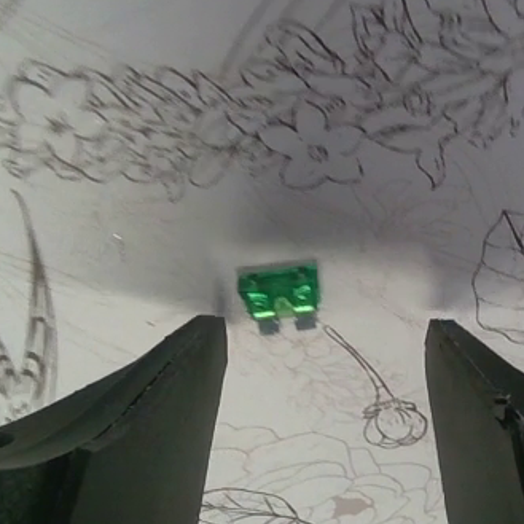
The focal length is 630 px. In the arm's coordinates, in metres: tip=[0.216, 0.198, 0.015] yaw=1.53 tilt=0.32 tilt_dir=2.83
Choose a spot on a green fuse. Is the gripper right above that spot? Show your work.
Green fuse: at (282, 292)
Spot straight below the gripper: (309, 314)
Gap right in the picture: about -0.006 m
Gap up in the picture: about 0.008 m
Picture right, in the arm's axes = (cos(yaw), sin(yaw)) = (cos(1.53), sin(1.53)) = (0.041, 0.999)
Picture up, in the arm's axes = (-sin(yaw), cos(yaw)) = (-0.999, 0.041)
Move = gap right * picture right + gap up * picture up = -0.006 * (0.041, 0.999) + 0.008 * (-0.999, 0.041) = (-0.008, -0.006) m
Target = tip + move = (0.216, 0.198) + (-0.008, -0.006) = (0.208, 0.192) m
Length of the move = sqrt((-0.008)^2 + (-0.006)^2) = 0.010 m
Lined up (within 0.02 m)? 0.010 < 0.02, so yes
